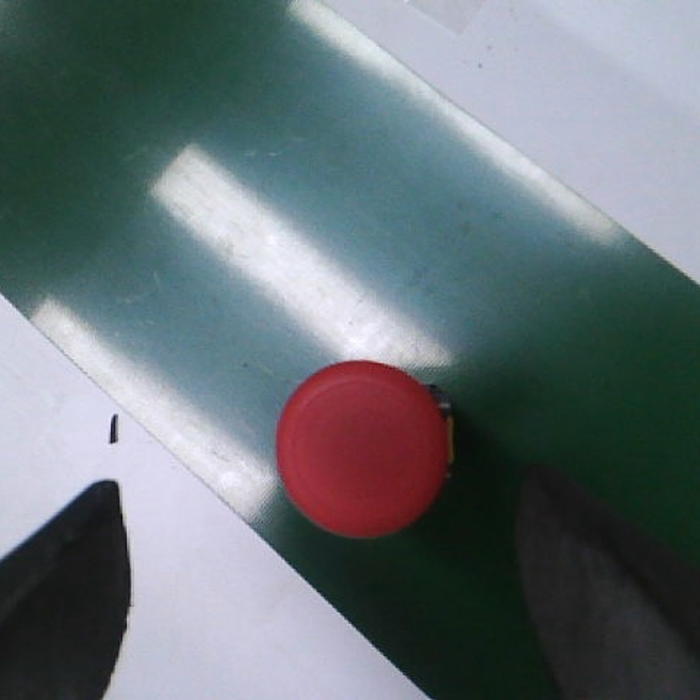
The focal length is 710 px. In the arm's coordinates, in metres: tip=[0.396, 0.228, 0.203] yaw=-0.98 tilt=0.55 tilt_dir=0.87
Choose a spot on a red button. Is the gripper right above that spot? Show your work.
Red button: at (360, 441)
Where the gripper would land: (344, 519)
Offset right in the image ≈ 0.004 m
Offset up in the image ≈ 0.014 m
Image right, in the arm's axes = (cos(yaw), sin(yaw)) = (cos(-0.98), sin(-0.98)) = (0.557, -0.830)
Image up, in the arm's axes = (-sin(yaw), cos(yaw)) = (0.830, 0.557)
Move = offset right × image right + offset up × image up = 0.004 × (0.557, -0.830) + 0.014 × (0.830, 0.557) = (0.014, 0.004) m
Goal = tip + move = (0.396, 0.228) + (0.014, 0.004) = (0.410, 0.232) m
Length of the move = √(0.014² + 0.004²) = 0.015 m
Lined up (within 0.02 m)? 0.015 < 0.02, so yes
